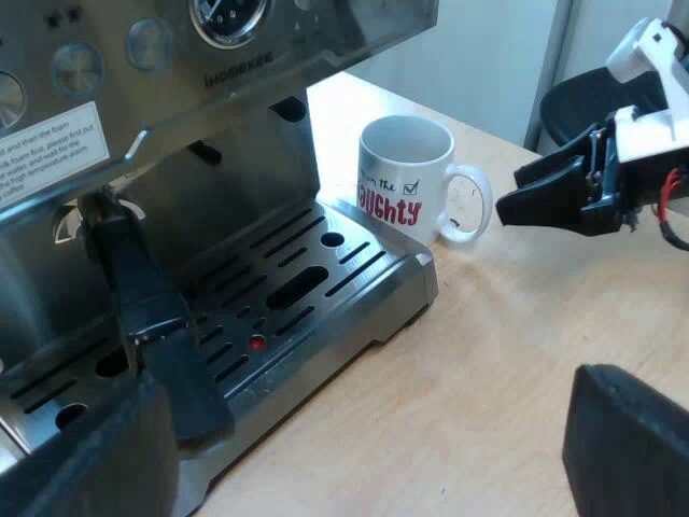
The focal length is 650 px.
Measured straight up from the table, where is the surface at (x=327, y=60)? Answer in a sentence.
The surface at (x=327, y=60) is 9.1 inches above the table.
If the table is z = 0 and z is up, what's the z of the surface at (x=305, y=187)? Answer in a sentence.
Relative to the table, the height of the surface at (x=305, y=187) is 2.5 inches.
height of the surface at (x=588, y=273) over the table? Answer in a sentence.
Relative to the table, the height of the surface at (x=588, y=273) is 0.0 inches.
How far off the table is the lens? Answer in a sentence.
The lens's height over the table is 14.7 inches.
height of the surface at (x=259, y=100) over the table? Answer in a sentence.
Measured up from the table, the surface at (x=259, y=100) is at 9.0 inches.
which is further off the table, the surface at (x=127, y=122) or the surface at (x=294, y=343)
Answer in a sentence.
The one that's higher is the surface at (x=127, y=122).
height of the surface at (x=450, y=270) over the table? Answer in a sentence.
The surface at (x=450, y=270) is 0.0 inches above the table.
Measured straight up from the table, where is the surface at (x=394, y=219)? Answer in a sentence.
Relative to the table, the height of the surface at (x=394, y=219) is 1.4 inches.
